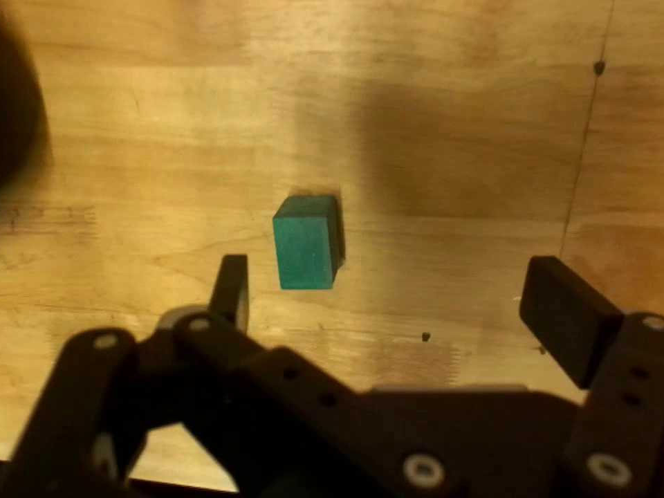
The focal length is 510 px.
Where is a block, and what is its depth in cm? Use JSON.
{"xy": [305, 220], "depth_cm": 25.1}
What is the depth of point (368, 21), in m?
0.246
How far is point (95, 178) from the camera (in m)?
0.295
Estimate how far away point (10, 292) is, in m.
0.340
